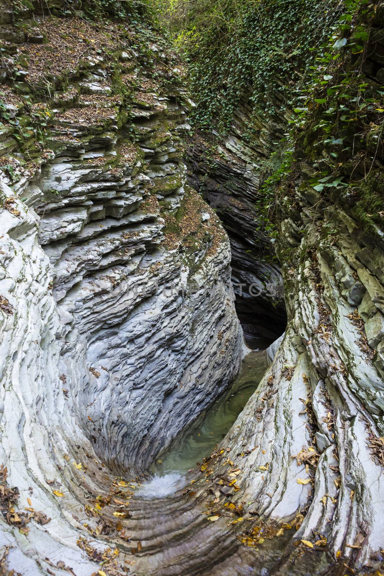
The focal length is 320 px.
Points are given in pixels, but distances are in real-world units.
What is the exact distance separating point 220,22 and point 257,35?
226 cm

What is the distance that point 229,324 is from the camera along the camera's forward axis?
12172 mm

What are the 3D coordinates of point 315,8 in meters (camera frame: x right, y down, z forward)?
(4.25, -9.63, 10.99)

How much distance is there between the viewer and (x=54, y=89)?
6.89 metres

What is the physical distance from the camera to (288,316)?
749cm

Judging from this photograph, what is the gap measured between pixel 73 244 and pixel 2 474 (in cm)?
497

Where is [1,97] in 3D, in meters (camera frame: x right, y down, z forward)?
(-3.58, -3.59, 6.00)

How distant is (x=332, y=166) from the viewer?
505 cm

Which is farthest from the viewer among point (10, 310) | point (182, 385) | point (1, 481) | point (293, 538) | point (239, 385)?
point (239, 385)

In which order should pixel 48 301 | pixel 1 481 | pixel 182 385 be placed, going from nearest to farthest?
pixel 1 481 → pixel 48 301 → pixel 182 385

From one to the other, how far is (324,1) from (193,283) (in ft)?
34.5

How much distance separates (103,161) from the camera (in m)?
7.18

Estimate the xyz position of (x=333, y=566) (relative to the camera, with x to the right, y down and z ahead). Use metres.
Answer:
(1.27, 2.51, 2.87)

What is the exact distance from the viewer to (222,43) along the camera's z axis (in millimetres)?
14234

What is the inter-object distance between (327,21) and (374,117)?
8.92 m

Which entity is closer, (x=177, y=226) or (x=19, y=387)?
(x=19, y=387)

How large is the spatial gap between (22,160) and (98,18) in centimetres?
620

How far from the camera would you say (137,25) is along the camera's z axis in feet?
32.9

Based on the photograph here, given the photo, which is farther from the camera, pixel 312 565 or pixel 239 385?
pixel 239 385

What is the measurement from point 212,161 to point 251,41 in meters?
4.85

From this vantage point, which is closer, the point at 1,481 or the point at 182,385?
the point at 1,481

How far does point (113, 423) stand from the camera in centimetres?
668

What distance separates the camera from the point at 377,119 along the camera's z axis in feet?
13.9
